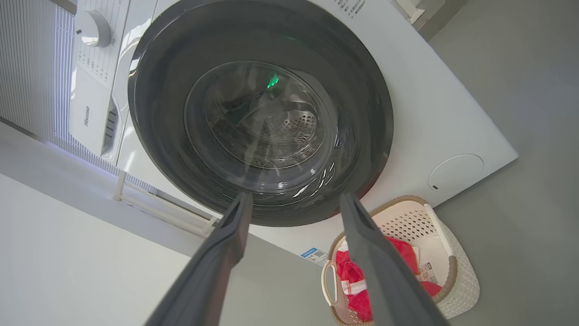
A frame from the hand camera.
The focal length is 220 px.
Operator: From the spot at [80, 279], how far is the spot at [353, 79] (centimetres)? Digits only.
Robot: 177.2
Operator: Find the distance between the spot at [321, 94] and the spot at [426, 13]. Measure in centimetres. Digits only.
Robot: 84.9
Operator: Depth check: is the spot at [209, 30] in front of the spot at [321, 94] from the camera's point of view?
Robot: Yes.
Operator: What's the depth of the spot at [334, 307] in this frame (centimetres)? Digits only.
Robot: 43.6
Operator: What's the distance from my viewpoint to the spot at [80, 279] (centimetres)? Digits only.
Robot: 119.3
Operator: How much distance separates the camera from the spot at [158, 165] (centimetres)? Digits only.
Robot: 43.5
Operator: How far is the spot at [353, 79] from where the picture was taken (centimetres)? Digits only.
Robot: 28.6
